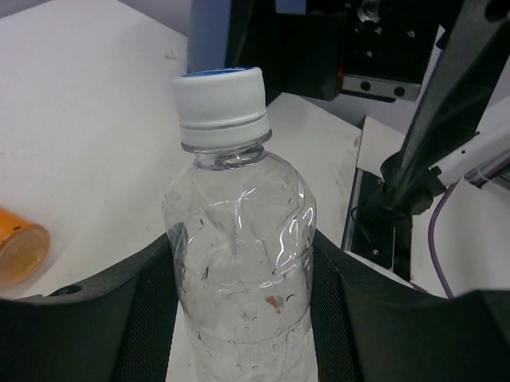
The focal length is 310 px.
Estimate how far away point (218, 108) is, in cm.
9.4
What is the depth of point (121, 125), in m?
0.493
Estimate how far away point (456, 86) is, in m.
0.117
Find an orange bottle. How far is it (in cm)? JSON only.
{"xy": [25, 240], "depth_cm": 29.8}
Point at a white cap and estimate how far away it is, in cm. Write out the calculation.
Position in the image: (220, 103)
Endpoints: (178, 114), (265, 102)
Size in pixels = sqrt((265 - 178)**2 + (114 - 102)**2) = 88 px
Physical size ~ 2.9 cm
Depth = focal length * physical size / size in pixels = 310 * 2.9 / 88 = 10.2 cm
